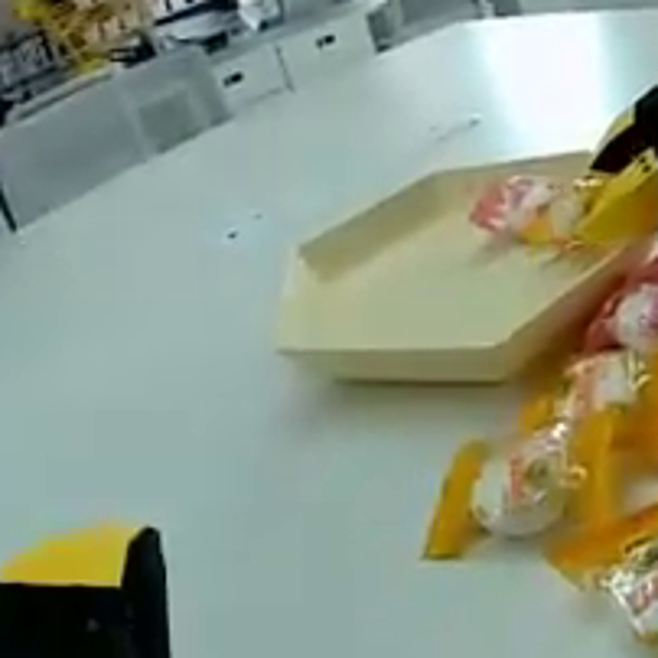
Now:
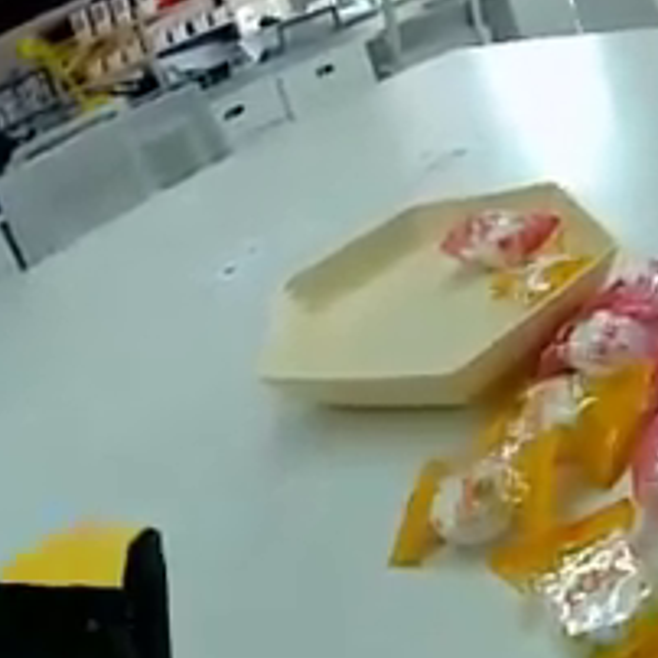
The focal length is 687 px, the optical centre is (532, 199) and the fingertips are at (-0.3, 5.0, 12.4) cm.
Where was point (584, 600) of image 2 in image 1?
[656, 598]
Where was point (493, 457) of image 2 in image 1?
[542, 438]
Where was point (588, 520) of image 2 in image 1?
[655, 508]
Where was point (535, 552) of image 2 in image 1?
[598, 544]
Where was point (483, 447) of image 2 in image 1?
[528, 428]
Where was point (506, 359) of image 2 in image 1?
[548, 333]
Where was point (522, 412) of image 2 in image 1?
[571, 389]
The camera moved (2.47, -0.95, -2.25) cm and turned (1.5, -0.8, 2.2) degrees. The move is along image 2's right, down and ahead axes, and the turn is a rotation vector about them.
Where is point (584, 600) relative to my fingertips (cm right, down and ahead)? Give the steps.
In image 1: (656, 598)
Lens distortion: too large to triangulate
Depth by eye ~ 17.7 cm
Right of the camera ~ 1.5 cm
Down from the camera ~ 11.8 cm
Offset = (right, down, depth) - fingertips = (1.5, 11.8, 17.7) - (-0.3, 5.0, 12.4) = (1.8, 6.8, 5.3) cm
Between the fingers? no
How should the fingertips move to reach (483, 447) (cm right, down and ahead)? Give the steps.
In image 1: (528, 428)
Lens distortion: small
With the camera's turn undone = (528, 428) rotated by (-1.5, 0.8, -2.2) degrees = (547, 448)
Parallax in x = 547 - 483 = 64 px
Pixels from centre = 547 - 532 = 15 px
Depth = (focal length * move right - pixels from centre * move ahead) / parallax = (687 * 2.47 - 15 * (-2.25)) / 64 = (1696.89 - (-33.75)) / 64 = 1730.64 / 64 = 27.0 cm
Right of the camera ~ -2.0 cm
Down from the camera ~ 10.2 cm
Offset = (right, down, depth) - fingertips = (-2.0, 10.2, 27.0) - (-0.3, 5.0, 12.4) = (-1.7, 5.2, 14.6) cm
Between the fingers? no
